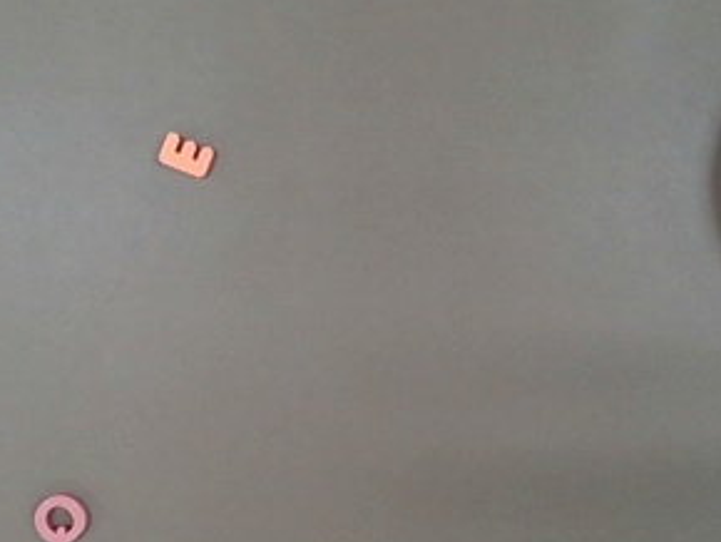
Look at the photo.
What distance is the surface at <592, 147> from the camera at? About 63.8 cm from the camera.
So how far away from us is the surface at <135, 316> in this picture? Around 61.9 cm.
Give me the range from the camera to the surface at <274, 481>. Approximately 62.6 cm.
